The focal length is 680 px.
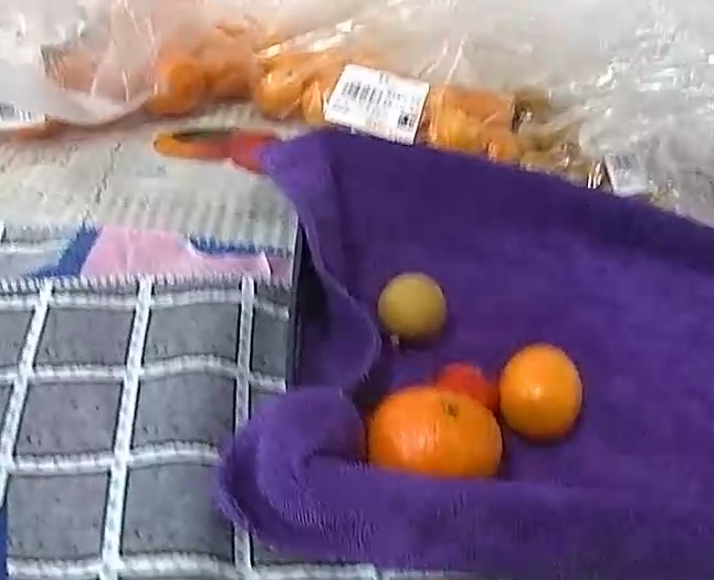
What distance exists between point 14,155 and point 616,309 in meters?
0.32

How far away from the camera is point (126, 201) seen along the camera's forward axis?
314 mm

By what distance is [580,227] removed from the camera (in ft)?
1.15

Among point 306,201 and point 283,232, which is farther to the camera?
point 283,232

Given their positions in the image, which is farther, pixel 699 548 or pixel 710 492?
pixel 710 492

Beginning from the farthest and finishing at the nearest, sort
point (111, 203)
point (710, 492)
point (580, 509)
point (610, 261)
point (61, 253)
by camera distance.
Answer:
point (610, 261)
point (111, 203)
point (61, 253)
point (710, 492)
point (580, 509)

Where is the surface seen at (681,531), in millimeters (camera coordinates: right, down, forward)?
(104, 74, 189)

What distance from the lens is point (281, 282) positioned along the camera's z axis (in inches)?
11.19

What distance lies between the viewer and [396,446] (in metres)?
0.19

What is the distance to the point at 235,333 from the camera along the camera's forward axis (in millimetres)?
251

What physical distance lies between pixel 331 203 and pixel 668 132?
22.2 centimetres

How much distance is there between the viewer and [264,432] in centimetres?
18.3

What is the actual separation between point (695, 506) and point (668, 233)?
0.21m

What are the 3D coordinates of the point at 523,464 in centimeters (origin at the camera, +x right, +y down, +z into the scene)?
(5.9, 6.1, 23.0)

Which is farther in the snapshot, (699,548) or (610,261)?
(610,261)

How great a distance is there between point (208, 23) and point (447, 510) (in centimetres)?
35.8

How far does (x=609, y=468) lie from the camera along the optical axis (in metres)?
0.24

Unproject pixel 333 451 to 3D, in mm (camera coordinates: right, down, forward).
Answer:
(-7, 43, 180)

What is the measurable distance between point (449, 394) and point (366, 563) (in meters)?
0.06

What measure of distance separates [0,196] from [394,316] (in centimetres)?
20.4

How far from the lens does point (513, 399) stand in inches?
9.00

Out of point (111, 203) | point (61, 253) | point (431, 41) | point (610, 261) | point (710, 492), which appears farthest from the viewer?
point (431, 41)

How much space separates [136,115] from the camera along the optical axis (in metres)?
0.38
